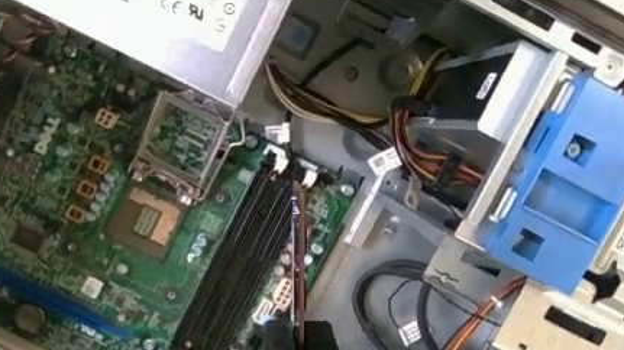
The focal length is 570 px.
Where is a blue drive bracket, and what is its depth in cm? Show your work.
Position in the image: (587, 151)
Edge pixels: (522, 270), (618, 94)
Span in the image = √((618 - 522)² + (270 - 94)²) = 200 px
Actual span ≈ 8.0 cm
Distance = focal length · actual span / span in the image = 570 · 8.0 / 200 = 22.8 cm
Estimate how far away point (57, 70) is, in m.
0.374
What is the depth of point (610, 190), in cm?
23.1
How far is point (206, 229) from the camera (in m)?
0.388
